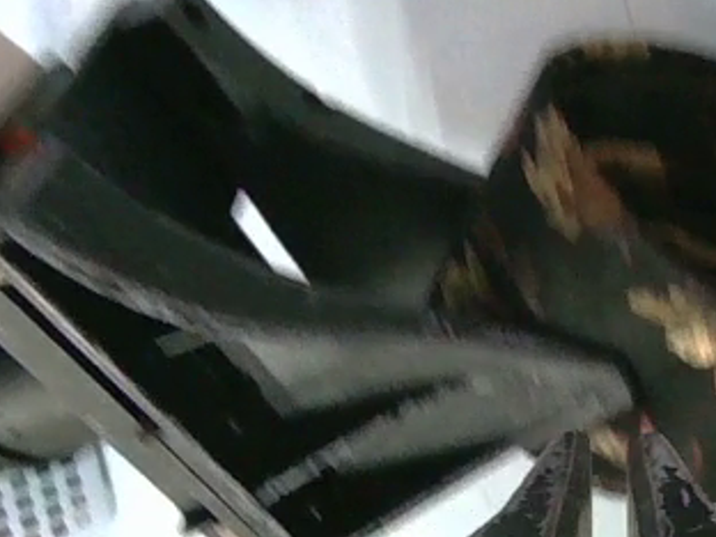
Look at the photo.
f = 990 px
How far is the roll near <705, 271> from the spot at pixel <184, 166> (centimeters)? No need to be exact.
12cm.
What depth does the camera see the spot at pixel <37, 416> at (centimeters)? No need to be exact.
23cm.
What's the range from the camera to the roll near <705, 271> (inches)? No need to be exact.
7in.
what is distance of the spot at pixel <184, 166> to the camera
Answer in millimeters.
236mm.
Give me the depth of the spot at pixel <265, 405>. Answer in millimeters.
211mm.
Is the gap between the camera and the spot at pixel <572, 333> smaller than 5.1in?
No.
